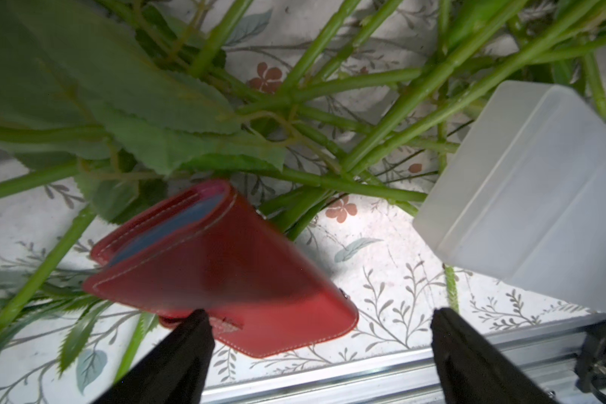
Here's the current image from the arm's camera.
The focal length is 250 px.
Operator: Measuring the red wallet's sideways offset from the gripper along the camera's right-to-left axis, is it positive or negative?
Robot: Positive
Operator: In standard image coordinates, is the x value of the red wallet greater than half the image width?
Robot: No
